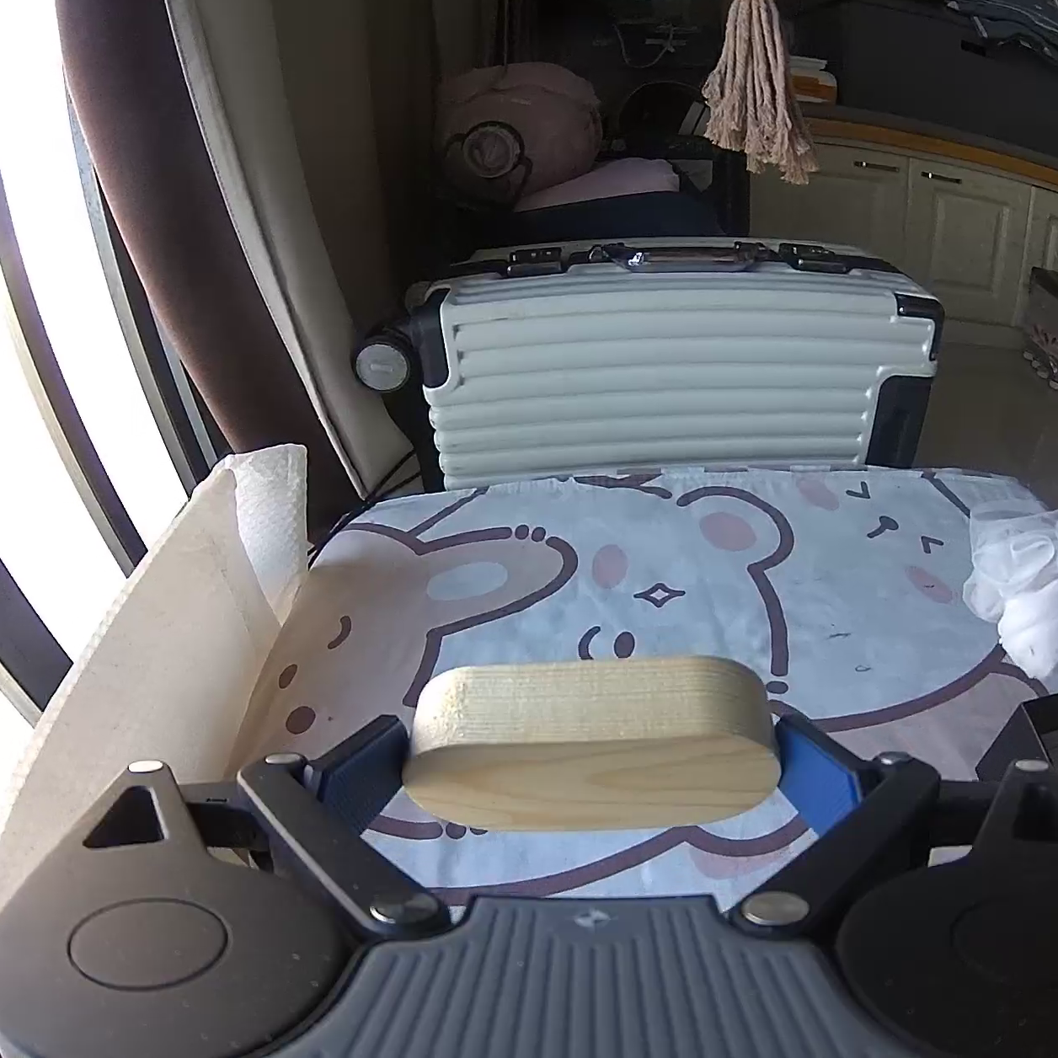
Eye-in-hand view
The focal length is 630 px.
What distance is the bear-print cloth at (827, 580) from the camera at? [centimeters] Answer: 46.8 centimeters
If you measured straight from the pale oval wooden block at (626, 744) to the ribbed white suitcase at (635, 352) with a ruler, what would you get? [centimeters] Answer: 44.4 centimeters
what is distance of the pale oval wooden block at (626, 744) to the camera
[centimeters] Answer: 12.6 centimeters
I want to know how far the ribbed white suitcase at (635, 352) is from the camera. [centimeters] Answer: 50.7 centimeters
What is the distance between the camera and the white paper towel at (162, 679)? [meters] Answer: 0.317 meters
